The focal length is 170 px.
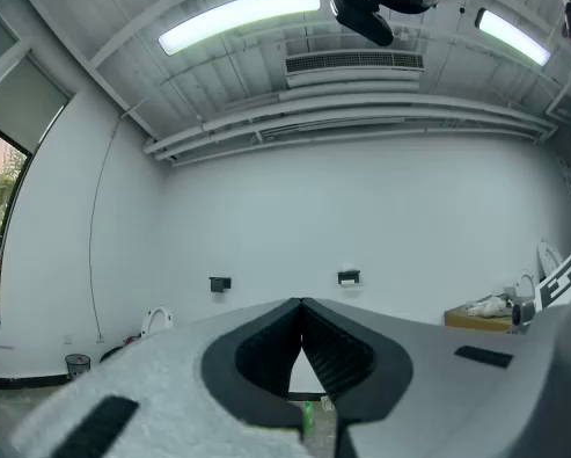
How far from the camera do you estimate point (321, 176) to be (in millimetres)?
1675

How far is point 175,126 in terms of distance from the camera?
6.303 feet

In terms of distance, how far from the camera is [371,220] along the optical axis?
4.774ft

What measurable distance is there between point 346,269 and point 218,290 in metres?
1.136

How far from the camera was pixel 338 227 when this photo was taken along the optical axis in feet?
4.941

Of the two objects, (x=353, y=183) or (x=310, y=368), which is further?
(x=353, y=183)

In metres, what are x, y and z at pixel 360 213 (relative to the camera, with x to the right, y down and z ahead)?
(0.682, -0.131, 1.492)

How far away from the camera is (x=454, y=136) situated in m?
1.430

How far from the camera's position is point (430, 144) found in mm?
1489

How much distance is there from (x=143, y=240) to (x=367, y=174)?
2624 mm

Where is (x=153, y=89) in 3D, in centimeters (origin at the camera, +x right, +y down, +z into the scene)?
(-150.2, -148.9, 133.9)

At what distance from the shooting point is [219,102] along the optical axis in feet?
5.455

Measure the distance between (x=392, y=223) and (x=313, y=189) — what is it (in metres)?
0.806

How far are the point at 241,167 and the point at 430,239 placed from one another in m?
2.094

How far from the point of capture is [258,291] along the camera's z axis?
151.7 centimetres

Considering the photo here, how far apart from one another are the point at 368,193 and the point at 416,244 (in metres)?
0.641

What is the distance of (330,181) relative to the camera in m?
1.640

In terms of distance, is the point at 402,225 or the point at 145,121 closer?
the point at 402,225

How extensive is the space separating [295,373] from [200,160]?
8.521 feet

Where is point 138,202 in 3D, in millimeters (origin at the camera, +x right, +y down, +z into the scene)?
(-1763, -283, 1751)

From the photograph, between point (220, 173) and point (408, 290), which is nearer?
point (408, 290)
